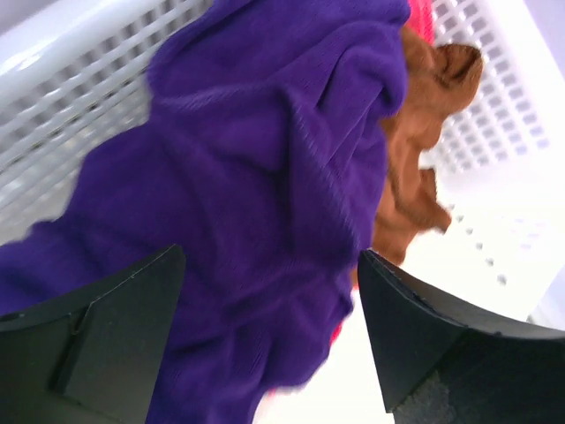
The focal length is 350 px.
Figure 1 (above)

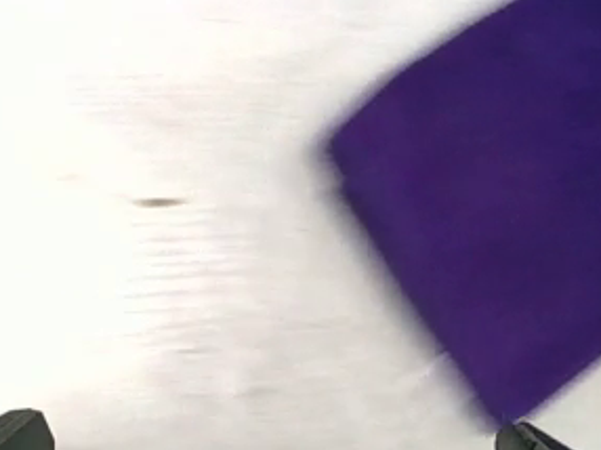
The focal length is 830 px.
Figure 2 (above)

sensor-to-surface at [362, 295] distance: 34.5 cm
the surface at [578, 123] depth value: 33.5 cm
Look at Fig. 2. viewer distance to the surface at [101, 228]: 32.1 cm
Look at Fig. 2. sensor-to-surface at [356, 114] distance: 34.8 cm
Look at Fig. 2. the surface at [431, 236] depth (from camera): 34.3 cm
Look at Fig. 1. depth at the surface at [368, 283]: 13.0 cm
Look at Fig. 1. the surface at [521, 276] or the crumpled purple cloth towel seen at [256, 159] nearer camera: the crumpled purple cloth towel seen at [256, 159]
